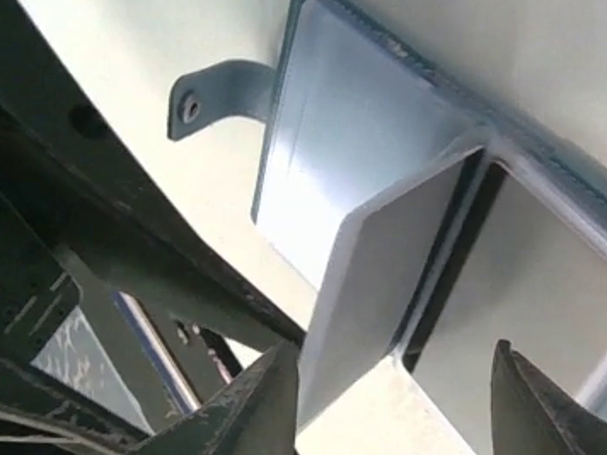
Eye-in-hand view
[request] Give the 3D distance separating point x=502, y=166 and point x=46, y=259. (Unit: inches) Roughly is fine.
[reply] About 5 in
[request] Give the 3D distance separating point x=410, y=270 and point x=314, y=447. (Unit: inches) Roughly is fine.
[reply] About 6 in
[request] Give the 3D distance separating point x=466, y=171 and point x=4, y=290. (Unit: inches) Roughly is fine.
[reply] About 5 in
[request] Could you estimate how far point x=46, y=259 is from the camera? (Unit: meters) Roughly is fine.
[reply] About 0.22 m
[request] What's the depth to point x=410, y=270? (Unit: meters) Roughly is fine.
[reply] About 0.20 m
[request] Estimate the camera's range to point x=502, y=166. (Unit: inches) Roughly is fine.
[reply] About 7 in
